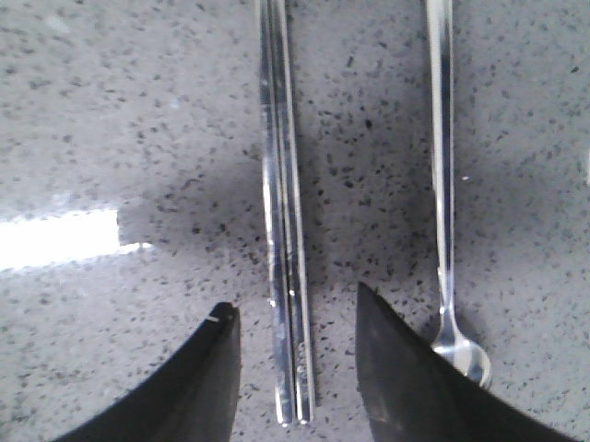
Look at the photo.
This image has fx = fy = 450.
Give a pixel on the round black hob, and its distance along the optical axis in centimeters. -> Not found
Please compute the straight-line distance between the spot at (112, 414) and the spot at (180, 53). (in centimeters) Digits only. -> 10.5
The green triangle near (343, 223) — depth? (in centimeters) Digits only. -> Not in this picture
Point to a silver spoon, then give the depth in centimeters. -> (444, 203), 15.7 centimeters
